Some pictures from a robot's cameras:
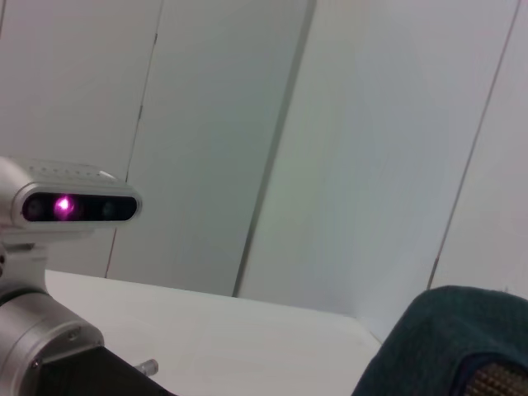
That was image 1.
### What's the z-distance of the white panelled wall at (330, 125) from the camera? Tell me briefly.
It's about 87 centimeters away.

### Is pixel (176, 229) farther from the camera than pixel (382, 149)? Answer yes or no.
yes

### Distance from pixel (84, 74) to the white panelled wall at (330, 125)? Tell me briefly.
50 centimeters or so.

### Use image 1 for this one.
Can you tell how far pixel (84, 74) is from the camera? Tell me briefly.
About 99 centimeters from the camera.

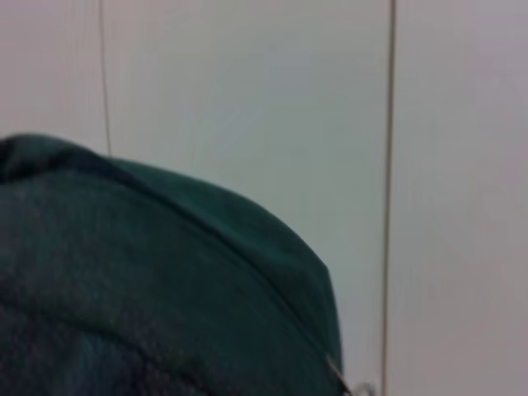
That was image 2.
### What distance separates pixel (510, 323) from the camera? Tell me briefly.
Roughly 30 centimeters from the viewpoint.

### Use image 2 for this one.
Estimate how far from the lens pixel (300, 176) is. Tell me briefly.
Looks like 39 centimeters.

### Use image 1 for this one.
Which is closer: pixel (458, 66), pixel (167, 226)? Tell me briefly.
That would be pixel (458, 66).

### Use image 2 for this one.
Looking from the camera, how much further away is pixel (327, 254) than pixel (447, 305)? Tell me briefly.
by 6 centimeters

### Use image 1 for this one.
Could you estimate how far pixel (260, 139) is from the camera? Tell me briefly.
111 centimeters.

